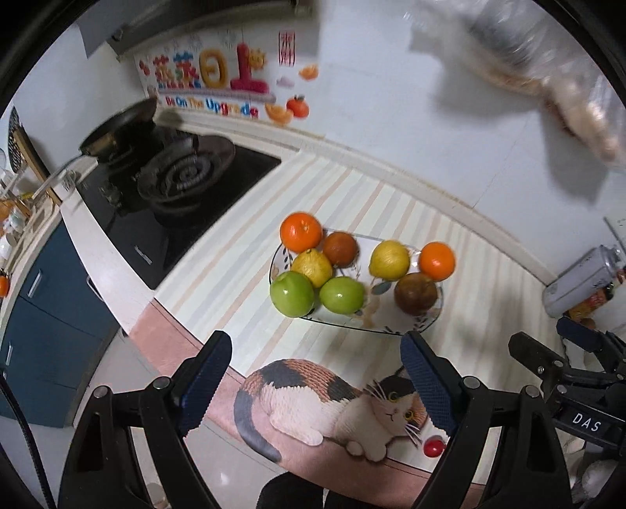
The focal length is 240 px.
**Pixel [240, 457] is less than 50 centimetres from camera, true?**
no

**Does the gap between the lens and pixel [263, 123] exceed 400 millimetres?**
yes

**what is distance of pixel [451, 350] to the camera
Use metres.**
0.330 metres.

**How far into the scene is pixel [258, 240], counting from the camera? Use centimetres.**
About 41.7 centimetres from the camera.

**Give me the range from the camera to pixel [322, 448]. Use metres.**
Depth: 0.259 metres.

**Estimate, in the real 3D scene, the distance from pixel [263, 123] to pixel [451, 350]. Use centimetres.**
Around 66.6 centimetres.

